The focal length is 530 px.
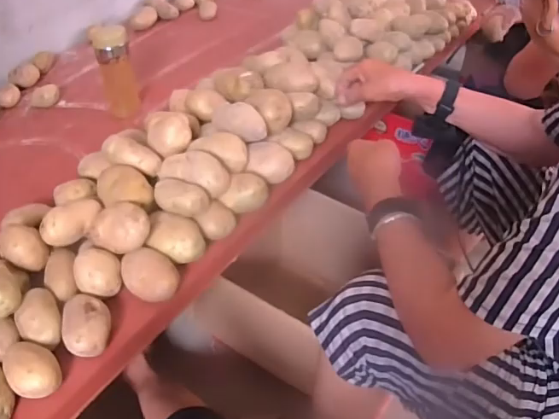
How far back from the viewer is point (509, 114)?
0.759 metres

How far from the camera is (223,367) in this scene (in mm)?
987

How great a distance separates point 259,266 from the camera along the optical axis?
1.158 meters

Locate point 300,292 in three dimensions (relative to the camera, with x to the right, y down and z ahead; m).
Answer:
(0.046, 0.177, 1.114)

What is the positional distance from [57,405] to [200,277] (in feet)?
0.787

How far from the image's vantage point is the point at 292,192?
0.786m

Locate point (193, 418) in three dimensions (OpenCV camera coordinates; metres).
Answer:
(-0.116, 0.279, 0.663)

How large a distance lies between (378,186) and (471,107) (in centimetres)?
25.8

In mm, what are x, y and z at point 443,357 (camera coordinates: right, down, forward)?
(171, 153, 516)

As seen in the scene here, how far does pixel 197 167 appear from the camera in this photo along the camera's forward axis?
0.682 metres

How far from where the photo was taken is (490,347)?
507 mm

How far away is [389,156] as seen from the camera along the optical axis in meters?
0.653

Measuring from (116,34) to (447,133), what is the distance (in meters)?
0.563

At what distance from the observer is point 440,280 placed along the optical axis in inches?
20.45

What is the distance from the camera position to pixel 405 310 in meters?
0.531
